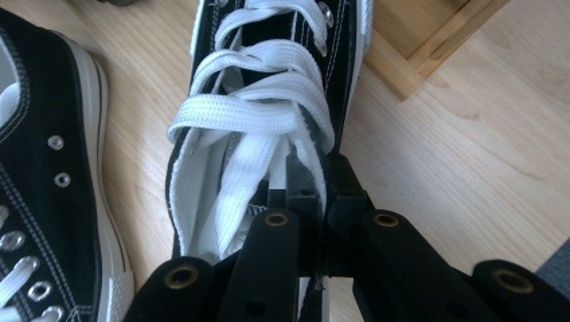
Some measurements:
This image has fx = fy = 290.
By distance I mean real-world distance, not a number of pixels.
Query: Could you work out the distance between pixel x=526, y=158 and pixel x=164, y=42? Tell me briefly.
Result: Roughly 290 millimetres.
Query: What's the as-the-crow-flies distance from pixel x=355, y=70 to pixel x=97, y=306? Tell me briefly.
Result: Close to 201 millimetres.
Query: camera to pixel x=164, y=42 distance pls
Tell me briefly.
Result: Roughly 226 millimetres.
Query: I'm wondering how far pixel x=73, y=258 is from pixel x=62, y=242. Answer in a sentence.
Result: My estimate is 11 millimetres.
